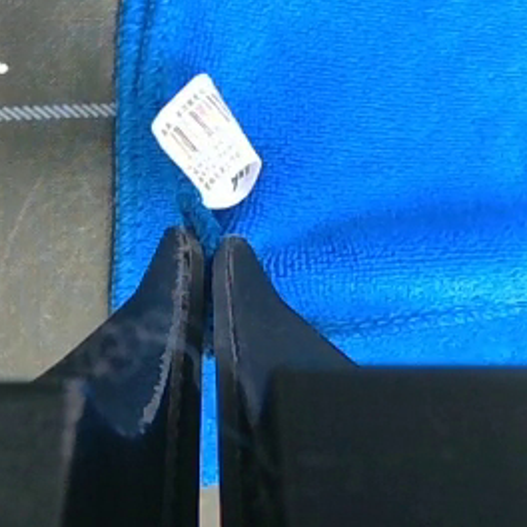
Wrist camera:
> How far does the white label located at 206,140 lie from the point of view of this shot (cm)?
15.8
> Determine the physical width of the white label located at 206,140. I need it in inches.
0.6
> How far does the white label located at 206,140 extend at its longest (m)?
0.025
